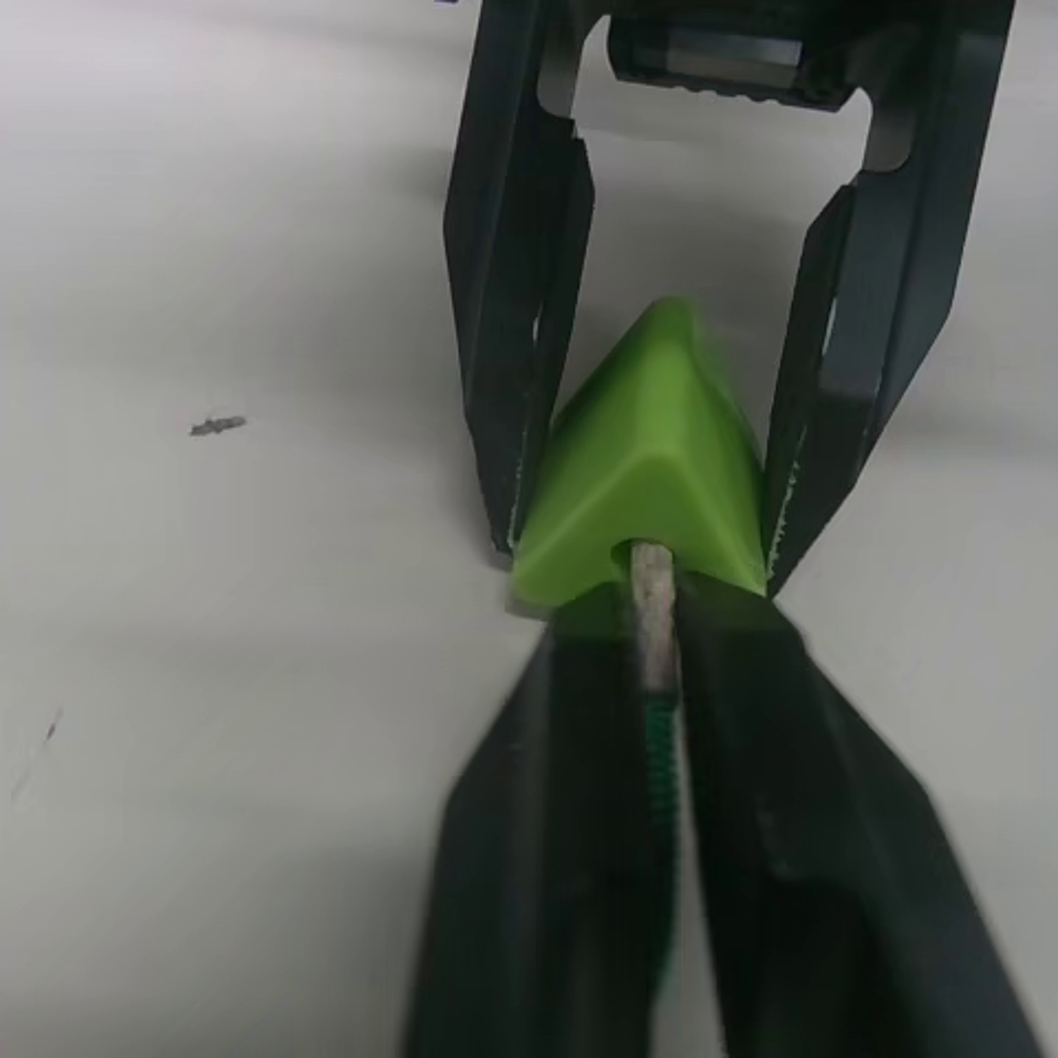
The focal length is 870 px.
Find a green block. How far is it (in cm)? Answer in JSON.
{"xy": [651, 461], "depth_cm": 9.6}
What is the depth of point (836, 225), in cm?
10.3
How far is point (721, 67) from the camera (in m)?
0.114
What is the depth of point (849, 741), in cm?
6.9
